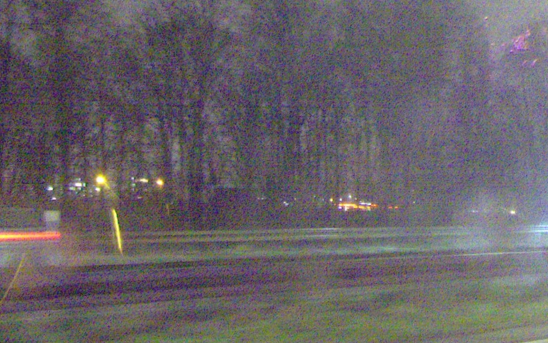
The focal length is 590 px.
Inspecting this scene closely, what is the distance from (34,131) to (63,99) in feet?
6.67

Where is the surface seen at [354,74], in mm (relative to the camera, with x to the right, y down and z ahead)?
(3660, -4174, 26453)

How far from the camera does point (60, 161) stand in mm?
29764

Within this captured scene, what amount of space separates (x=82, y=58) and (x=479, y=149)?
22768 mm

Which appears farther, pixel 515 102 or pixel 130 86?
pixel 515 102

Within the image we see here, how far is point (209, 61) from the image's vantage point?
41.3m

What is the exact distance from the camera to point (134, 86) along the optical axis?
28.8m

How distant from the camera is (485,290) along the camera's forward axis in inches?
300

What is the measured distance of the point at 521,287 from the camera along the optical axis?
7.81 metres

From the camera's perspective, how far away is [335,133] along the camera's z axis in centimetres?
2403

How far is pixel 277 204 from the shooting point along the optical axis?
23319 millimetres

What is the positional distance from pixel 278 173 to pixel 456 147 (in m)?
17.7

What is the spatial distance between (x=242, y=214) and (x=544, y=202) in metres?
17.6

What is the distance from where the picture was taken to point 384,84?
81.3ft

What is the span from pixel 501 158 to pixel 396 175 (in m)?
15.6

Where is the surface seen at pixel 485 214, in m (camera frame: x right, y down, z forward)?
(8.88, 1.71, 23.93)

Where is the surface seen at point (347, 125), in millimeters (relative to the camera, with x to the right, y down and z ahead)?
(3131, -1905, 25102)

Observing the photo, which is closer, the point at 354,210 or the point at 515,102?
the point at 354,210

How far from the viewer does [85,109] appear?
1096 inches

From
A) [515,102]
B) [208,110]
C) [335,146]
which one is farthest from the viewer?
[208,110]

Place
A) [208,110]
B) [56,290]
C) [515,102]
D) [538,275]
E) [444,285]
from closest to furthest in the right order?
1. [56,290]
2. [444,285]
3. [538,275]
4. [515,102]
5. [208,110]

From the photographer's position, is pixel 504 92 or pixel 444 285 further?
pixel 504 92

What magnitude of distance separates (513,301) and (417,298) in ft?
4.20
